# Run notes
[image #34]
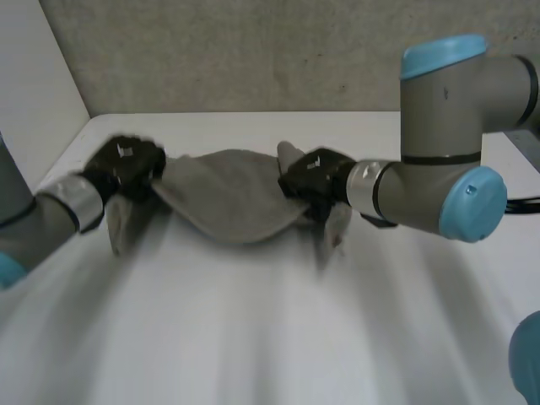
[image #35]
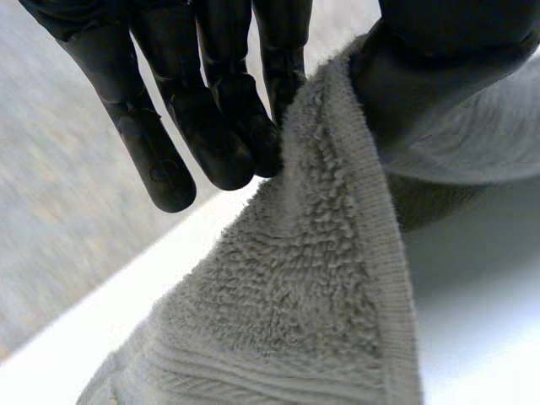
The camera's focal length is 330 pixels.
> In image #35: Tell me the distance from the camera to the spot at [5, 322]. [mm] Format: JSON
{"value_mm": 490}
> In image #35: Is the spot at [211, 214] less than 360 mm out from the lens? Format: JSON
{"value": false}
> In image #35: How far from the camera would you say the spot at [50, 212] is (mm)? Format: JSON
{"value_mm": 506}
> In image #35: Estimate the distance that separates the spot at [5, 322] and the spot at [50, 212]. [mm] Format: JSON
{"value_mm": 173}
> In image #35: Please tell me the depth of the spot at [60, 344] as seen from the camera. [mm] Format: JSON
{"value_mm": 451}
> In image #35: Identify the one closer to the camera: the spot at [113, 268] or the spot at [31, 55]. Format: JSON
{"value": "spot at [31, 55]"}
